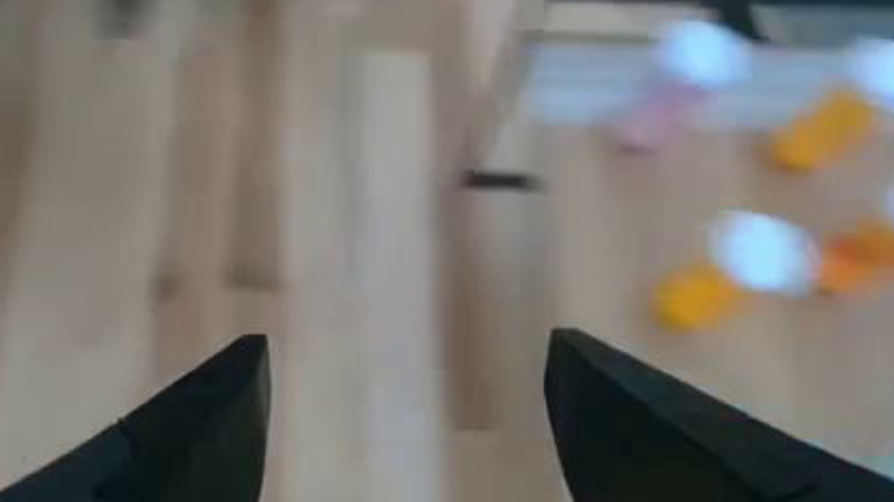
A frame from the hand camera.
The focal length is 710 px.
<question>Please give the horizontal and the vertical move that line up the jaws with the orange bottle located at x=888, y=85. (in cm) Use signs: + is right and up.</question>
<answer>+18.8, +2.0</answer>
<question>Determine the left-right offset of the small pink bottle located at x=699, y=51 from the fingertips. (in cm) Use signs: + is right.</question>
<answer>+11.9</answer>
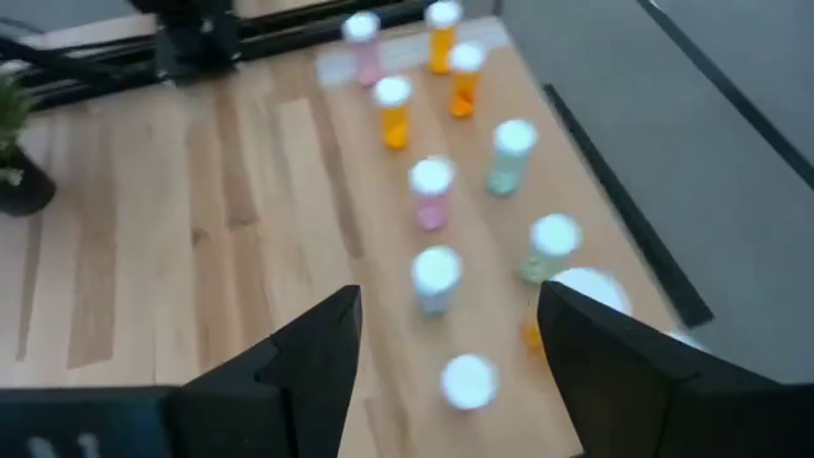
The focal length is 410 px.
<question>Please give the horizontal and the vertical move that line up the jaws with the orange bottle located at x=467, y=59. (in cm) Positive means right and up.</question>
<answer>+3.1, +6.9</answer>
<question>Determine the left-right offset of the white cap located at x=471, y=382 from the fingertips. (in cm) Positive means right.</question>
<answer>+1.9</answer>
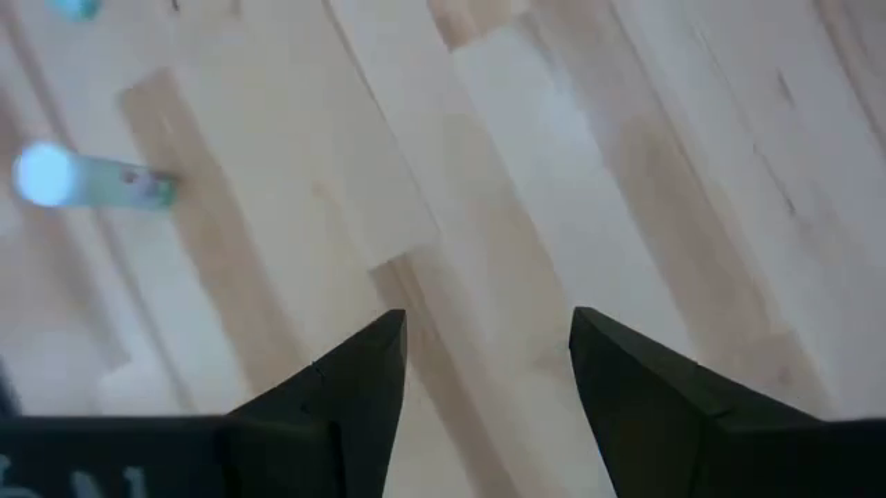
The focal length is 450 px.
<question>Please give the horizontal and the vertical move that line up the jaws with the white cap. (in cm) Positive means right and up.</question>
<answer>-18.1, +2.1</answer>
